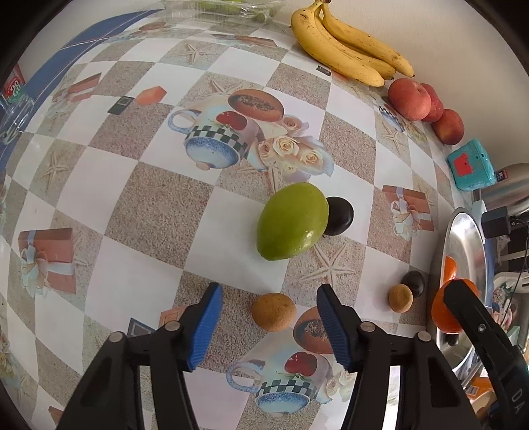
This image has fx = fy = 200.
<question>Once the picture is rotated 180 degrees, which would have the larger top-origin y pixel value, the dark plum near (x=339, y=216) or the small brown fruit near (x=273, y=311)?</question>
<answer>The dark plum</answer>
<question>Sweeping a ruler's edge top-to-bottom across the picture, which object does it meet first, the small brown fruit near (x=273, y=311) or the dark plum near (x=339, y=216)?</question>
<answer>The dark plum</answer>
